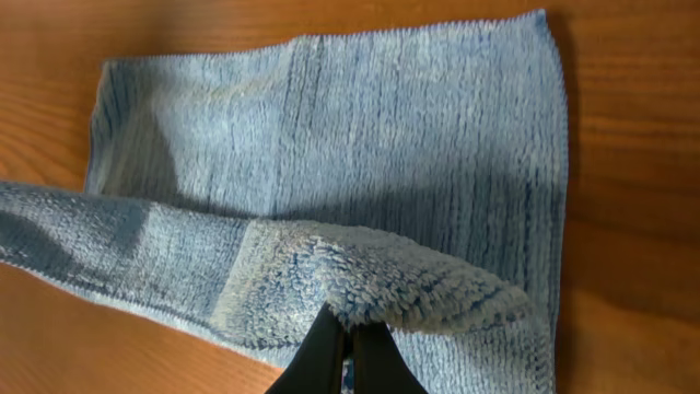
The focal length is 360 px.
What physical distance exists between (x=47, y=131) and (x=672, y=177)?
1.390 ft

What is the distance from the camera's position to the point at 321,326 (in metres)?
0.074

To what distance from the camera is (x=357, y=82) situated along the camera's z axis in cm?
17.7

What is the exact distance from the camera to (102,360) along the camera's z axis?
23.6 cm

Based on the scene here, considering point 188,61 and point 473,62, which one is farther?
point 188,61

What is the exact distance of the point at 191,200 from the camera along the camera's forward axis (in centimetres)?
21.0

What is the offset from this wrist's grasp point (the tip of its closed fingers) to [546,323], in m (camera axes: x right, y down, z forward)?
(0.073, 0.012, 0.033)

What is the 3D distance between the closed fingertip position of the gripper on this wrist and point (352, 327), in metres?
0.020

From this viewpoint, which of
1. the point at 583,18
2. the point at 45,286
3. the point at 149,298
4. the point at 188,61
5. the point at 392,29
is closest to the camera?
the point at 583,18

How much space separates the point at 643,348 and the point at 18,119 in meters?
0.485

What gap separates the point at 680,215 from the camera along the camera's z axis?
119 mm

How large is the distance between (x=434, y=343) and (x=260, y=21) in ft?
0.660

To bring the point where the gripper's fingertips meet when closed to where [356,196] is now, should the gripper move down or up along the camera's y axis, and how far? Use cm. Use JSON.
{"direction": "up", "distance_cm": 3.4}

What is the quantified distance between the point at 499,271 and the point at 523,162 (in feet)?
0.146

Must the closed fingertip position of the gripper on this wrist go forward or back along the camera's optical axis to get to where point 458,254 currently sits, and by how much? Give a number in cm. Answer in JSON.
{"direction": "forward", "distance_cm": 5.1}

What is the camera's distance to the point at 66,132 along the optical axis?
0.971ft

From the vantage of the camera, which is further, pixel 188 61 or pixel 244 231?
pixel 188 61

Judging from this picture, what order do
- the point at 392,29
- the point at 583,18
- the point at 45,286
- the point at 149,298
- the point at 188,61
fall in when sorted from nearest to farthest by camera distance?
the point at 583,18 < the point at 392,29 < the point at 149,298 < the point at 188,61 < the point at 45,286

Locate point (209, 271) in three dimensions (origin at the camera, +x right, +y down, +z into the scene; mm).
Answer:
(-72, 40, 185)

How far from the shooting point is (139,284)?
199 mm

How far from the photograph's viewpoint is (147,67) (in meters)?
0.245

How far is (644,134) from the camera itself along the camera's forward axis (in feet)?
0.413

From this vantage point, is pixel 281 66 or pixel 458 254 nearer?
pixel 458 254

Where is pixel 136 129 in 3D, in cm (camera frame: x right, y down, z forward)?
(-14.7, -4.6, 24.6)

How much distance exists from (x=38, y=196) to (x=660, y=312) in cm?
28.9

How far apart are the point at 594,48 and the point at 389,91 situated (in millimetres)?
83

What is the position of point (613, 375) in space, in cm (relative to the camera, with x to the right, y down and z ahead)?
(9.1, 6.2, 12.1)
